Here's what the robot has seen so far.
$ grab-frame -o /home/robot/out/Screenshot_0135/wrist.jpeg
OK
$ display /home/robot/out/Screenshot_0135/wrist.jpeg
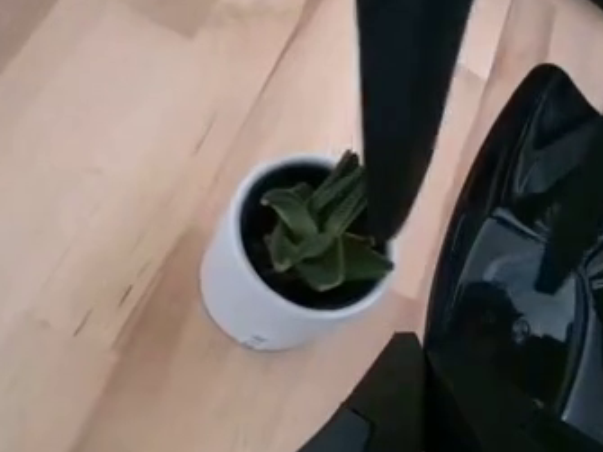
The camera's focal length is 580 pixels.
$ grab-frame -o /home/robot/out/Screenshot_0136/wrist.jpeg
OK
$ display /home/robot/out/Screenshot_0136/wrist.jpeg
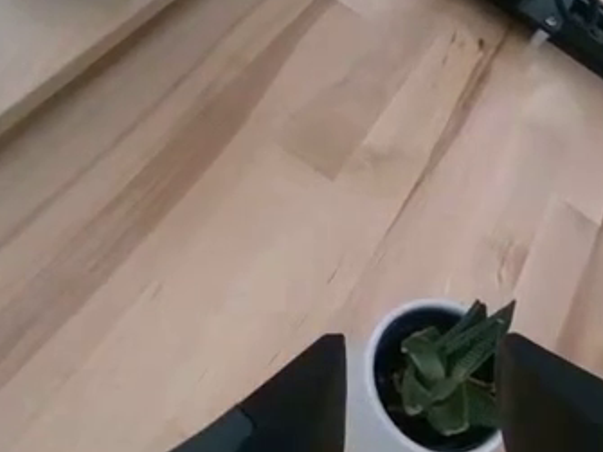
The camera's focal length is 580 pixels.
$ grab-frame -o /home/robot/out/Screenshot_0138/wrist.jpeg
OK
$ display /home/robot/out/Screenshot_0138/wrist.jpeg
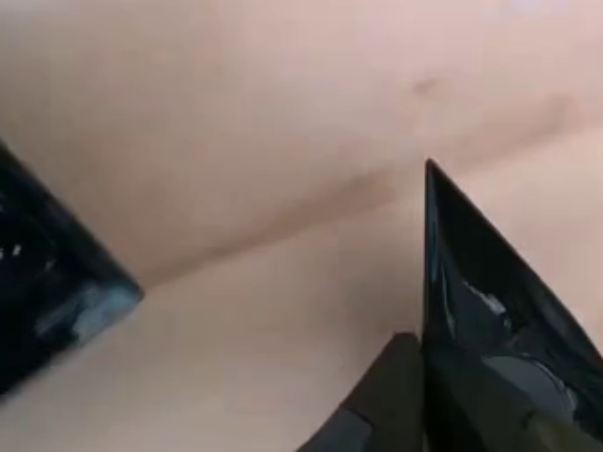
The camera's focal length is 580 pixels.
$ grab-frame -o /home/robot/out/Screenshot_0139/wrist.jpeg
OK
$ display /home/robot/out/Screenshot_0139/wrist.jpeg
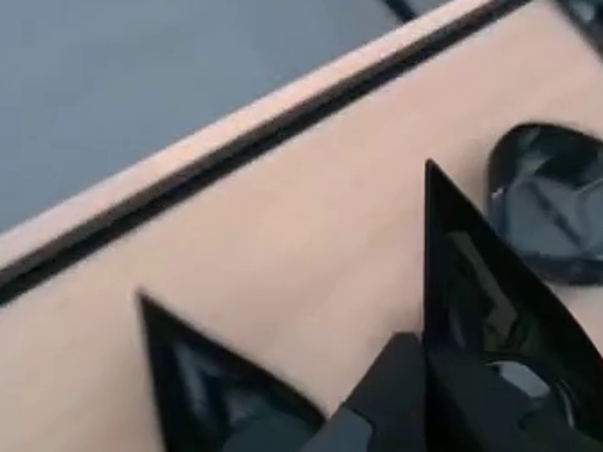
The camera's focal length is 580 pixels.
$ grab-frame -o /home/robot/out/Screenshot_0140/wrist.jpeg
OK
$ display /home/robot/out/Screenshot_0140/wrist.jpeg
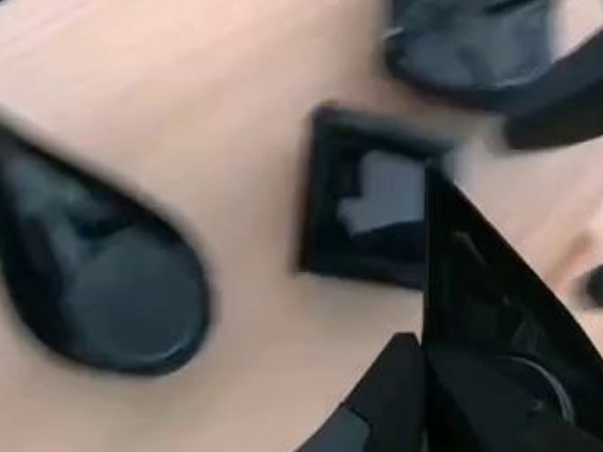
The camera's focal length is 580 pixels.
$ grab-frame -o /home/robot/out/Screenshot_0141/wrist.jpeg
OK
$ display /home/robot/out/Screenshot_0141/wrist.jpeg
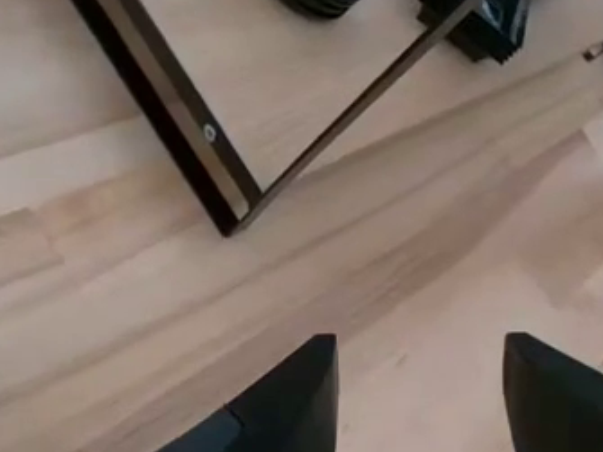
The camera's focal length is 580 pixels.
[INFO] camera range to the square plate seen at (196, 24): 26.1 cm.
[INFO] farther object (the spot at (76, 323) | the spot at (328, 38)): The spot at (328, 38).
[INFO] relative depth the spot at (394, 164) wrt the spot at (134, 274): 9.2 cm.
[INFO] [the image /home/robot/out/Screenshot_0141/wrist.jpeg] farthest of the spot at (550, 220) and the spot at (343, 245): The spot at (550, 220).
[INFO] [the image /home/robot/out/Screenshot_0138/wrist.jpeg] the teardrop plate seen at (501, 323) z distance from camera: 10.2 cm.
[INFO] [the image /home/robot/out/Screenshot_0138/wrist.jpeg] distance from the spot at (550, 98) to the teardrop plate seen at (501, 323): 4.8 cm.
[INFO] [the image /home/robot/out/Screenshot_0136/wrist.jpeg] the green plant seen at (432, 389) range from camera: 23.7 cm.
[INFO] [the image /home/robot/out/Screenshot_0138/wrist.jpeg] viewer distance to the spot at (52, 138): 9.4 cm.
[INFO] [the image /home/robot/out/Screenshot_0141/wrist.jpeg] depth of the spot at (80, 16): 29.2 cm.
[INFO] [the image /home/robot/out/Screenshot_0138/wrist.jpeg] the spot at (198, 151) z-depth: 10.0 cm.
